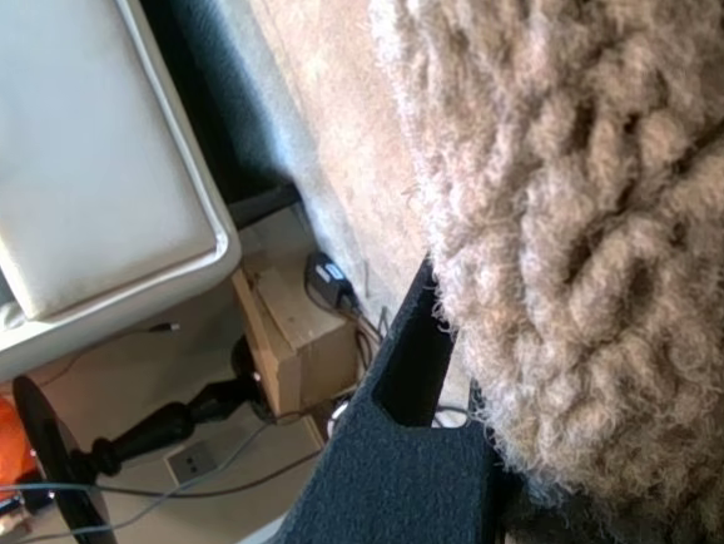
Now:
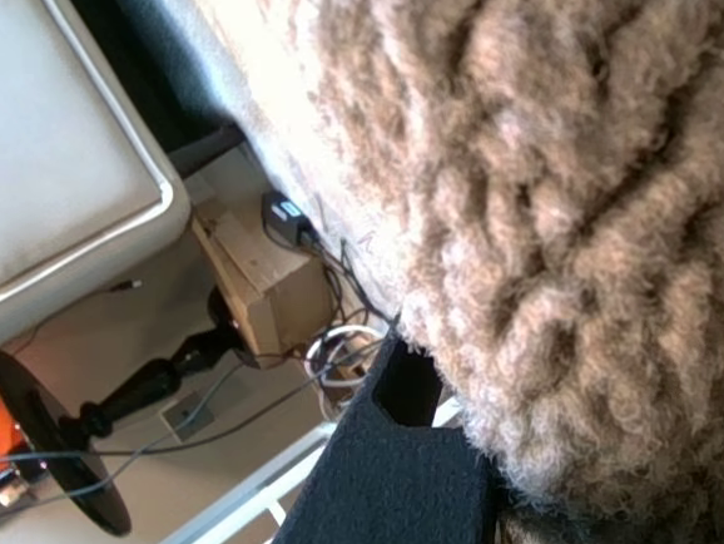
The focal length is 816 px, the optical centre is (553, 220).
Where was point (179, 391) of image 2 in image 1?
[190, 438]
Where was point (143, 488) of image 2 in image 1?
[143, 535]
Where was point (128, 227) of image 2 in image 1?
[182, 271]
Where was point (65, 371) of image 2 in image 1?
[81, 404]
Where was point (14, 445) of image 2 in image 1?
[23, 473]
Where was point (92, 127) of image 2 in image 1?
[163, 173]
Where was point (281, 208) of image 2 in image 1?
[325, 270]
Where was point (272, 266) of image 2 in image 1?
[308, 325]
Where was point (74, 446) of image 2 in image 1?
[82, 481]
